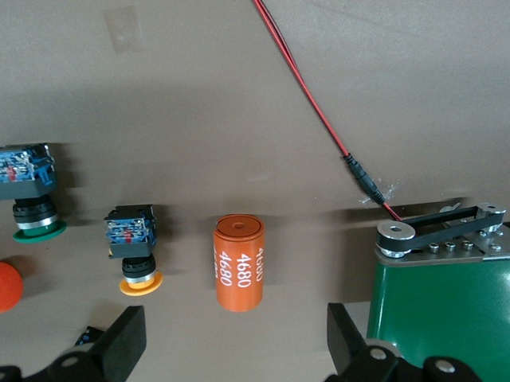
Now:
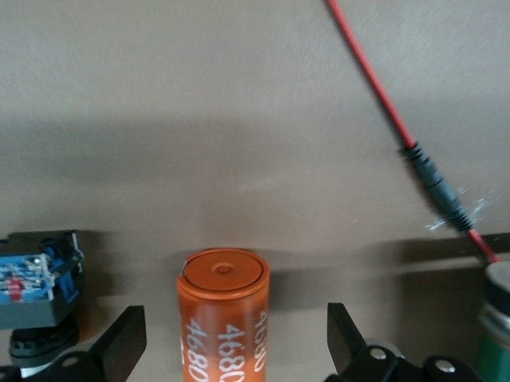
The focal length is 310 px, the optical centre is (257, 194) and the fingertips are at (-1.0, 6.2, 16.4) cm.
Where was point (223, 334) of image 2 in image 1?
[240, 259]
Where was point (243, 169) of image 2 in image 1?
[248, 169]
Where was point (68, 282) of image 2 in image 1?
[151, 234]
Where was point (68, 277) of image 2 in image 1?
[151, 231]
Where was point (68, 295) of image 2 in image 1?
[152, 241]
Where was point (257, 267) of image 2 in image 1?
[257, 224]
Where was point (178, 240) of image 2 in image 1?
[211, 210]
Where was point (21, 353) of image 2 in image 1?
[130, 270]
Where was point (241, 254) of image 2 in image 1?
[248, 217]
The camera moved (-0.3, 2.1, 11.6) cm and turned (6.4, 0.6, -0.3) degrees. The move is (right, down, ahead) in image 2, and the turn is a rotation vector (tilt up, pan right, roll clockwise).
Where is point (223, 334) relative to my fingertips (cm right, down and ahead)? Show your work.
Match in image 1: (240, 259)
Lens distortion: small
Corrected for the turn = (240, 259) rotated by (-6.4, -0.6, 0.3) degrees = (236, 296)
Disparity in y = 296 - 334 = -38 px
Pixels from centre = 296 - 194 = 102 px
Depth = (focal length * move down - pixels from centre * move ahead) / disparity = (310 * 2.1 - 102 * 11.6) / (-38) = (651 - 1183.2) / (-38) = -532.2 / (-38) = 14.0 cm
Right of the camera = (x - centre x) * depth / focal length = (223 - 257) * 14.0 / 310 = -1.5 cm
Down from the camera = (y - centre y) * depth / focal length = (334 - 194) * 14.0 / 310 = 6.3 cm
From the fingertips = (right, down, depth) - fingertips = (-1.5, 6.3, 14.0) - (-1.0, 6.2, 16.4) = (-0.5, 0.1, -2.4) cm
Is that point where the fingertips would close? maybe
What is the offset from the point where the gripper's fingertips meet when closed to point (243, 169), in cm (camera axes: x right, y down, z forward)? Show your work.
Match in image 1: (248, 169)
Lens distortion: small
Corrected for the turn = (248, 169) rotated by (-6.4, -0.6, 0.3) degrees = (245, 204)
Disparity in y = 204 - 169 = 35 px
Pixels from centre = 204 - 194 = 10 px
Depth = (focal length * move down - pixels from centre * move ahead) / disparity = (310 * 2.1 - 10 * 11.6) / 35 = (651 - 116) / 35 = 535 / 35 = 15.3 cm
Right of the camera = (x - centre x) * depth / focal length = (243 - 257) * 15.3 / 310 = -0.7 cm
Down from the camera = (y - centre y) * depth / focal length = (169 - 194) * 15.3 / 310 = -1.2 cm
From the fingertips = (right, down, depth) - fingertips = (-0.7, -1.2, 15.3) - (-1.0, 6.2, 16.4) = (0.3, -7.4, -1.1) cm
Is that point where the fingertips would close? no
